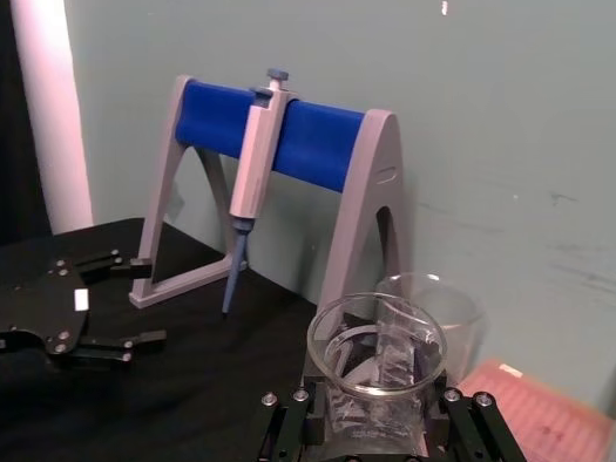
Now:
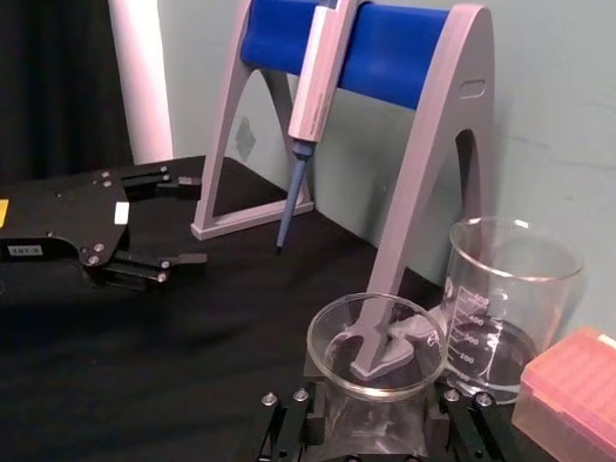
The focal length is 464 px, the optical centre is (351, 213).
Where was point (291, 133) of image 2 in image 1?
[233, 211]
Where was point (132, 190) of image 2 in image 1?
[86, 275]
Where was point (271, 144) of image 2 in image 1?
[202, 207]
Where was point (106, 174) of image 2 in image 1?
[61, 262]
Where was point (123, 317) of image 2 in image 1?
[73, 395]
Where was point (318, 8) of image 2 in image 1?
[253, 107]
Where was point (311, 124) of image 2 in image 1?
[251, 204]
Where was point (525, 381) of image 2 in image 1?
hidden
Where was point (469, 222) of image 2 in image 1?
[391, 279]
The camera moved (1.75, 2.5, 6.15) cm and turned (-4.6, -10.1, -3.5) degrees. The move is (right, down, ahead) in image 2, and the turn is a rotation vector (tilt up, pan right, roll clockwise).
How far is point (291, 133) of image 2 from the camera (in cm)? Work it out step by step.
Same point in image 1: (233, 211)
Lens distortion: small
Corrected for the turn = (233, 211) rotated by (4.6, 10.1, 3.5) degrees = (318, 170)
Parallax in y = 170 - 133 = 37 px
Pixels from centre = 170 - 213 = -43 px
Depth = (focal length * move down - pixels from centre * move ahead) / parallax = (464 * 2.5 - (-43) * 6.15) / 37 = (1160 - (-264.45)) / 37 = 1424.45 / 37 = 38.5 cm
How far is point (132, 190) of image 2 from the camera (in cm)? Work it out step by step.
Same point in image 1: (86, 275)
Lens distortion: small
Corrected for the turn = (86, 275) rotated by (4.6, 10.1, 3.5) degrees = (185, 221)
Parallax in x = 185 - 132 = 53 px
Pixels from centre = 185 - 351 = -166 px
Depth = (focal length * move right - pixels from centre * move ahead) / parallax = (464 * 1.75 - (-166) * 6.15) / 53 = (812 - (-1020.9)) / 53 = 1832.9 / 53 = 34.6 cm
